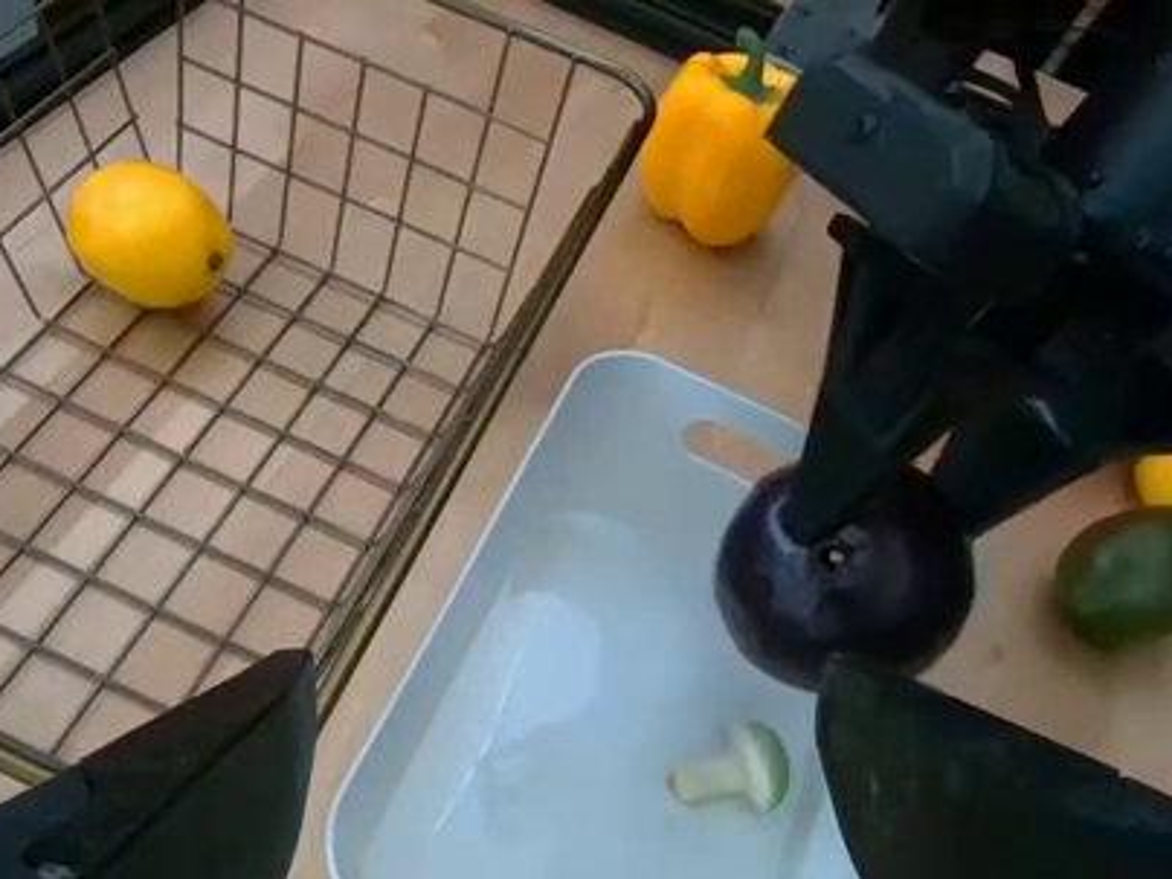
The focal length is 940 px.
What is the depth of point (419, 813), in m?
0.292
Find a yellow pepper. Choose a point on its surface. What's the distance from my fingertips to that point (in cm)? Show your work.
Where the fingertips would meet: pixel (574, 695), depth ≈ 11.0 cm
Yellow pepper: pixel (715, 146), depth ≈ 41.7 cm
Forward = object depth − fingertip depth = 41.7 − 11.0 = 30.7 cm
Right of the fingertips ≈ 9.2 cm
Down from the fingertips ≈ -19.1 cm
Total distance = √(forward² + right² + down²) = √(30.7² + 9.2² + (-19.1)²) = 37.3 cm
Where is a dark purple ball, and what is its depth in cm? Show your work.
Pixel: (845, 575)
Edges: (717, 577), (973, 577)
Apparent size = 973 − 717 = 256 px
True size ≈ 6.7 cm
Depth = focal length × true size ÷ apparent size = 940 × 6.7 ÷ 256 = 24.6 cm
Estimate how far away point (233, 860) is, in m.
0.082
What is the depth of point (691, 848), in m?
0.301
